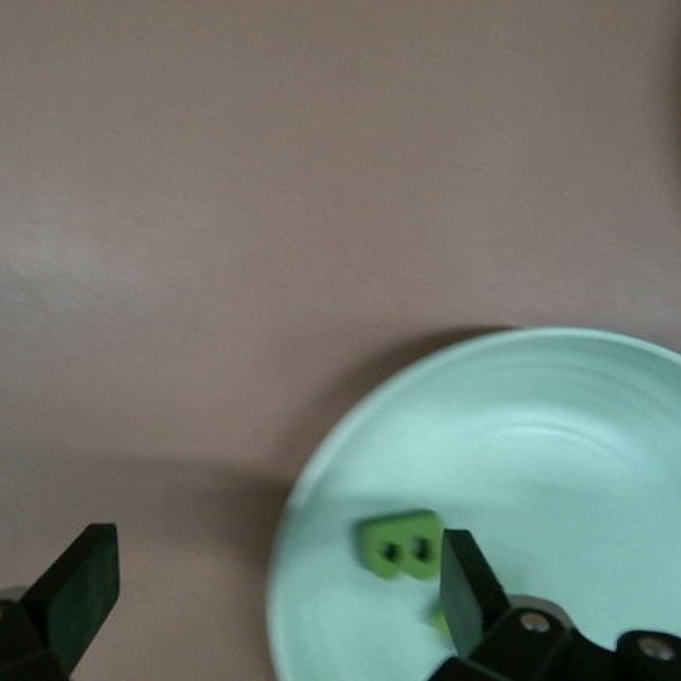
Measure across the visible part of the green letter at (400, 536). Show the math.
Actual span ≈ 2.5 cm
Endpoints: (400, 514), (400, 576)
Apparent span = 576 − 514 = 62 px
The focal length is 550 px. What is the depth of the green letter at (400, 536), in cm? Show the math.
Depth = focal length × actual span ÷ apparent span = 550 × 2.5 ÷ 62 = 22.2 cm
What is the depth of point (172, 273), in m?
0.215
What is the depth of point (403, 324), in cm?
21.7
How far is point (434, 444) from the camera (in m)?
0.213
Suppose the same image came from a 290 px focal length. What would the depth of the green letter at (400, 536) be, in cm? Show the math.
Depth = focal length × actual span ÷ apparent span = 290 × 2.5 ÷ 62 = 11.7 cm
